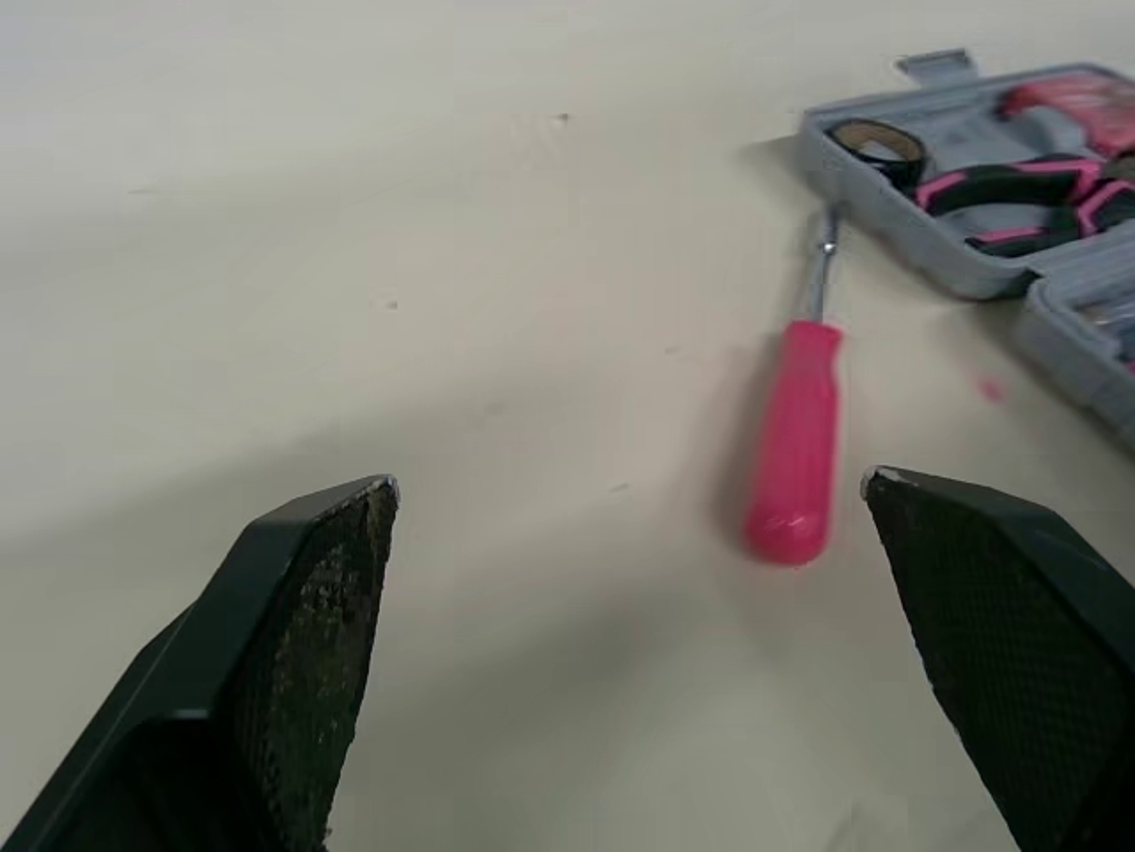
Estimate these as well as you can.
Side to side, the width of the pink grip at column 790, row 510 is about 1.9 cm.
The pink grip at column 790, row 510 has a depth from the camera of 16.4 cm.
